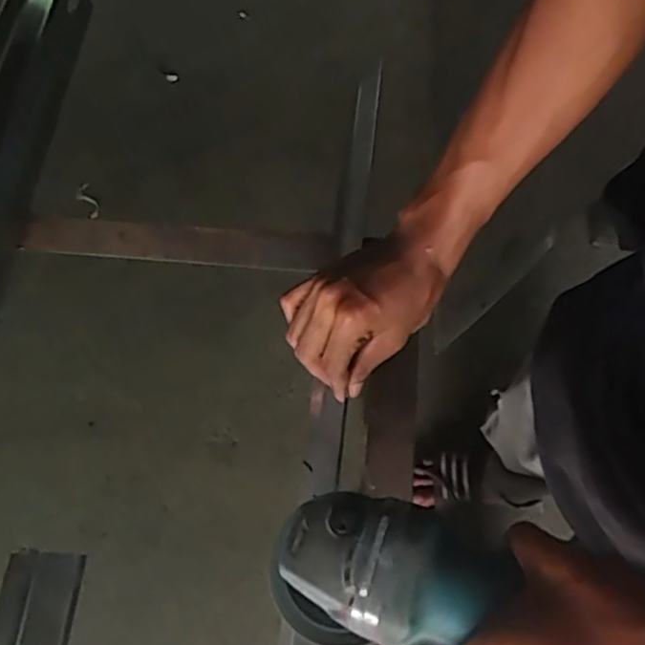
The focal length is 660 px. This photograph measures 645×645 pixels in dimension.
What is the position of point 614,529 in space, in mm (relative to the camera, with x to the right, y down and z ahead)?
(193, 137, 445)

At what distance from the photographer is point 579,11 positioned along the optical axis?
1.279ft

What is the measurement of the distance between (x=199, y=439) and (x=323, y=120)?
963 millimetres

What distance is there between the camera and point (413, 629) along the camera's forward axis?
33.2 cm

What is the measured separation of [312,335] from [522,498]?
2.629 feet

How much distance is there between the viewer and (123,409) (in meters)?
1.400

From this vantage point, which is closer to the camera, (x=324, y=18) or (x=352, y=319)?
(x=352, y=319)

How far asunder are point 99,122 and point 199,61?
0.300m

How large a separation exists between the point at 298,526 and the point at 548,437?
0.841 feet

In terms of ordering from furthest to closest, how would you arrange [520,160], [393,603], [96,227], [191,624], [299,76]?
[299,76] → [191,624] → [96,227] → [520,160] → [393,603]

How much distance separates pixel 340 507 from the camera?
38.6cm

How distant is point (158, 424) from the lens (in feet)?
4.457

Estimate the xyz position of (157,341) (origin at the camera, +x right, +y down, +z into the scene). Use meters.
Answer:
(-0.359, 0.041, 1.412)

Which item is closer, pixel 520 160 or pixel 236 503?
pixel 520 160

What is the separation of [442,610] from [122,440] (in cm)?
112.9

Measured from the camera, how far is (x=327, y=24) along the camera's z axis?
5.940ft

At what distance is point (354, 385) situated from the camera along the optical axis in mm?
510

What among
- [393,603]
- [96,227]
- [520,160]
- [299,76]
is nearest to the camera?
[393,603]

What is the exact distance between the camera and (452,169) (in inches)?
17.98

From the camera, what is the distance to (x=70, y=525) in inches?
50.64

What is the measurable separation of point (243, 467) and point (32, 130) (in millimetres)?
826

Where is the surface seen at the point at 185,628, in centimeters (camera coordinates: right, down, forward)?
(-25.2, 56.3, 121.5)

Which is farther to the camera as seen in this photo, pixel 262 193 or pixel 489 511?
pixel 262 193
